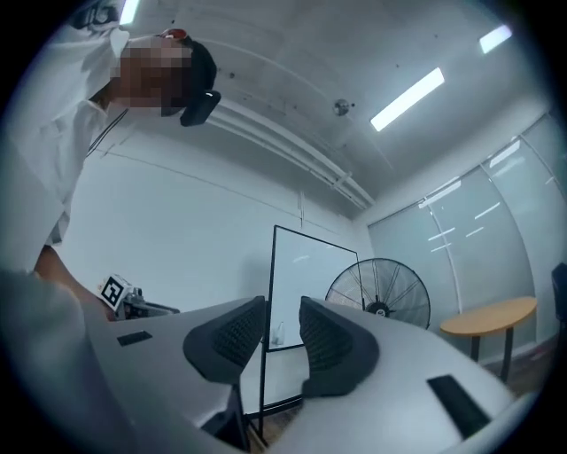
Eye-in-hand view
<question>Work out how far the spot at x=207, y=119 is from the spot at x=342, y=190. Use feet.</question>
<answer>6.8 ft</answer>
<question>Is the spot at x=342, y=190 further away from the camera than the spot at x=207, y=119? (Y/N)</question>
<answer>Y</answer>
<question>Taking depth into account, what's the distance between the spot at x=366, y=183 and the spot at x=288, y=107 (feet)?</question>
<answer>6.7 ft</answer>
<question>How far into the scene is the spot at x=288, y=107, counting from the camera (feet)?</question>
<answer>5.5 ft</answer>
<question>Which is the more distant of the spot at x=366, y=183 and the spot at x=179, y=123?</question>
<answer>the spot at x=366, y=183</answer>
<question>Is it the spot at x=216, y=282 or the spot at x=305, y=206 that's farther from the camera?</question>
<answer>the spot at x=305, y=206</answer>
